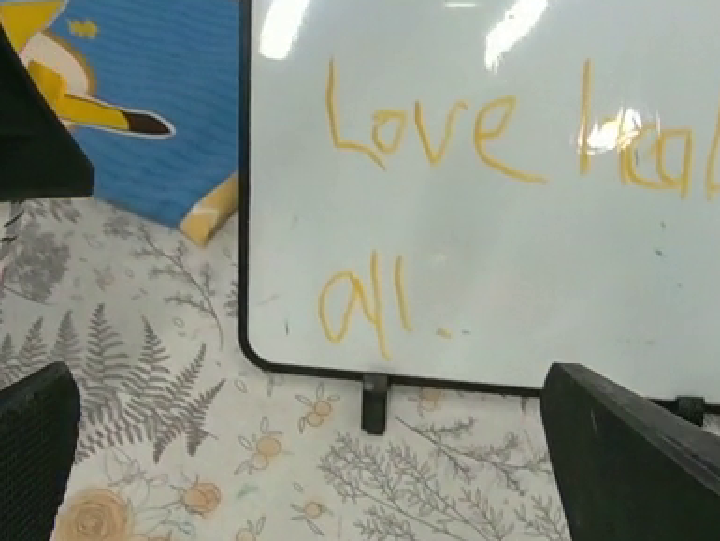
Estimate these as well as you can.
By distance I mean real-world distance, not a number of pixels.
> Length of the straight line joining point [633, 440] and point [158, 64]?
56.5 cm
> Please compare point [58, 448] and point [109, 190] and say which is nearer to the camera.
point [58, 448]
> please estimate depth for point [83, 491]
41.1 cm
